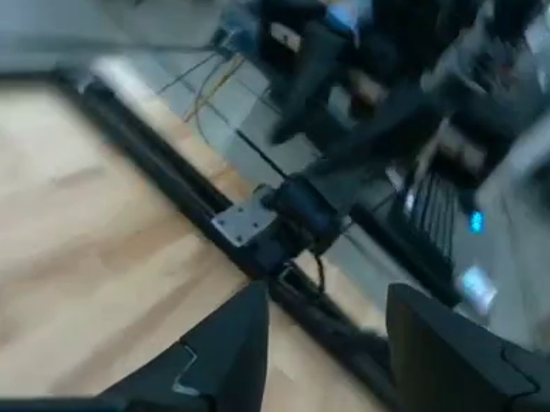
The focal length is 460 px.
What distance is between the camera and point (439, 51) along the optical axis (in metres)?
0.278

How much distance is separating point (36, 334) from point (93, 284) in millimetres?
72

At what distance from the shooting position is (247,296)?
0.320 ft

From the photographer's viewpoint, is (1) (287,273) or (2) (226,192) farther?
(2) (226,192)

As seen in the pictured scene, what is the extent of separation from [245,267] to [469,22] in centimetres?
38.9

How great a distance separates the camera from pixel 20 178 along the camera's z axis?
44.3 centimetres

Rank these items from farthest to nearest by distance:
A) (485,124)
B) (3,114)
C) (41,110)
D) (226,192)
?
(226,192)
(41,110)
(3,114)
(485,124)

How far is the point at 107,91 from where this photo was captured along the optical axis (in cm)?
61.0

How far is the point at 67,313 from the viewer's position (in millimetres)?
384

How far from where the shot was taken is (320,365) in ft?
1.825

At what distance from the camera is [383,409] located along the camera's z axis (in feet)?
1.903

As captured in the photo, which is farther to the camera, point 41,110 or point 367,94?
point 41,110

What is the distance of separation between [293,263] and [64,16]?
7.037 feet

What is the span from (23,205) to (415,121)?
35.1 cm

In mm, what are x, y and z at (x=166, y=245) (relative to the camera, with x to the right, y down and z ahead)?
(-121, 44, 518)

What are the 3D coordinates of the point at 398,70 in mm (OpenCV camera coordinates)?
(78, -86, 292)

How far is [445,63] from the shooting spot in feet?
0.924

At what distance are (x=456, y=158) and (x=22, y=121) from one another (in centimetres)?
43.7

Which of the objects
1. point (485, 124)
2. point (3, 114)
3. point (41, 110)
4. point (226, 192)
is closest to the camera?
point (485, 124)

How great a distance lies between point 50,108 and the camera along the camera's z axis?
0.537 meters

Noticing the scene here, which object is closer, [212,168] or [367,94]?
[367,94]

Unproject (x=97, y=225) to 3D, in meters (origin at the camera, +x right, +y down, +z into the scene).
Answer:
(-0.180, 0.020, 0.470)
